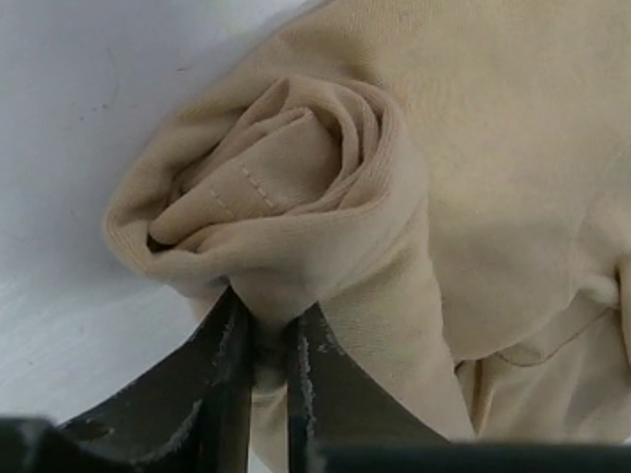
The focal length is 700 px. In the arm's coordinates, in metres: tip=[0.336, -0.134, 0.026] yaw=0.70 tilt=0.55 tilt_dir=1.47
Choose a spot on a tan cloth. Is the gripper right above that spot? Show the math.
Tan cloth: at (559, 163)
Spot straight below the gripper: (246, 262)
Offset right in the picture ≈ 0.081 m
Offset up in the picture ≈ 0.017 m
Picture right, in the arm's axes = (cos(yaw), sin(yaw)) = (cos(0.70), sin(0.70)) = (0.765, 0.644)
Picture up, in the arm's axes = (-sin(yaw), cos(yaw)) = (-0.644, 0.765)
Move = offset right × picture right + offset up × picture up = 0.081 × (0.765, 0.644) + 0.017 × (-0.644, 0.765) = (0.051, 0.065) m
Goal = tip + move = (0.336, -0.134) + (0.051, 0.065) = (0.387, -0.069) m
Distance to move = √(0.051² + 0.065²) = 0.083 m
Lined up (within 0.02 m)? 0.083 ≥ 0.02, so no
